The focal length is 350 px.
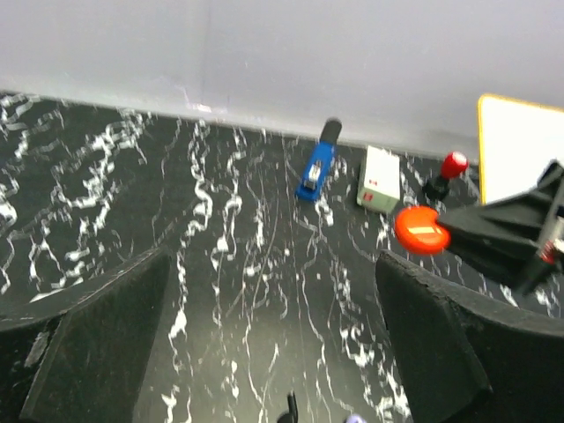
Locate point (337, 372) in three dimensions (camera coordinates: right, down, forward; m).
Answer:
(0.062, 0.158, 0.343)

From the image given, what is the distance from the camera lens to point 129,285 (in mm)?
109

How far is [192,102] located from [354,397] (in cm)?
50.1

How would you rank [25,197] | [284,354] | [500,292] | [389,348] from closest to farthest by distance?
1. [284,354]
2. [389,348]
3. [25,197]
4. [500,292]

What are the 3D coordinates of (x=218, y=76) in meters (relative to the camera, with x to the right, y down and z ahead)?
(-0.092, -0.225, 0.562)

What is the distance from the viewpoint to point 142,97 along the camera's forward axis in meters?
0.572

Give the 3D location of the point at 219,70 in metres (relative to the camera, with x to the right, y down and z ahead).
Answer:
(-0.090, -0.231, 0.556)

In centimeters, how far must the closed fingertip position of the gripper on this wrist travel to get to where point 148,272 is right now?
5.0

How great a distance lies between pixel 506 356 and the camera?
0.214 feet

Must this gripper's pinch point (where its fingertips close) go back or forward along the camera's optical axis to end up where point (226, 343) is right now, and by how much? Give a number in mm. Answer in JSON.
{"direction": "forward", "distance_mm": 189}

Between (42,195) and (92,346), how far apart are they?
0.401m

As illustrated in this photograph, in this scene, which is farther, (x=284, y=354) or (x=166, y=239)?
(x=166, y=239)

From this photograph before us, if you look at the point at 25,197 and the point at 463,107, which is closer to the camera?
the point at 25,197

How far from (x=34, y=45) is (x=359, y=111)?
1.715 ft

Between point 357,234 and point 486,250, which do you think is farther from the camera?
point 357,234

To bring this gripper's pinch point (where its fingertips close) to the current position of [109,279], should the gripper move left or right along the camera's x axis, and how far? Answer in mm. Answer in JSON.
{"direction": "left", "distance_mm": 49}

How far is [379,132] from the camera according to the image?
0.662 m

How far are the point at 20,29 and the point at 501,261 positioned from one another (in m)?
0.661

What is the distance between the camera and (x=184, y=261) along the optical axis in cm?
39.1

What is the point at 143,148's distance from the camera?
0.503 m

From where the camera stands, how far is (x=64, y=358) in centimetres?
7.7

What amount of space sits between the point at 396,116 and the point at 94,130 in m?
0.514

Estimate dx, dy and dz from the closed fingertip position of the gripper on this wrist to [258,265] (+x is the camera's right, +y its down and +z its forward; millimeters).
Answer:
(-18, 42, 259)

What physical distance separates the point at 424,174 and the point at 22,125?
2.098 ft

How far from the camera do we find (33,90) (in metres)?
0.541

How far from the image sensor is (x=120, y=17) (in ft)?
1.579

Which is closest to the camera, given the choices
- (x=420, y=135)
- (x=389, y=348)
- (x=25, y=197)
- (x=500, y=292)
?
(x=389, y=348)
